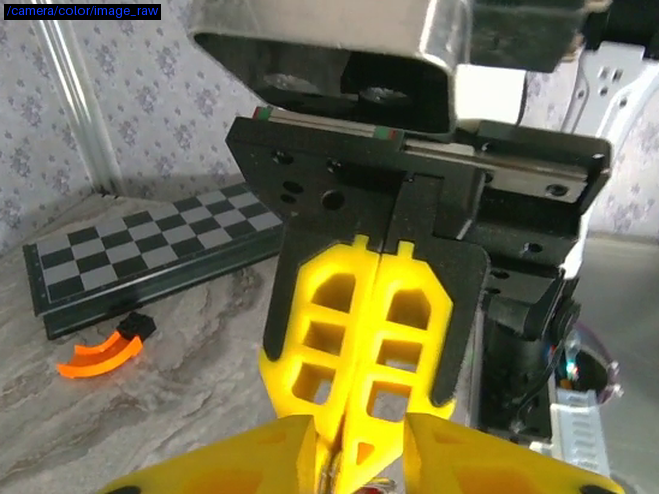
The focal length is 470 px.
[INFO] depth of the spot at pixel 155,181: 947 millimetres.
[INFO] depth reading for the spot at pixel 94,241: 691 millimetres.
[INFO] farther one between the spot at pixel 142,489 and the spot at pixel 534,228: The spot at pixel 534,228.
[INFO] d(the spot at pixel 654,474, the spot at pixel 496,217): 423 millimetres.
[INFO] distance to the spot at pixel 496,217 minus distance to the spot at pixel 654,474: -268 millimetres.
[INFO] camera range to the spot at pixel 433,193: 116 millimetres.
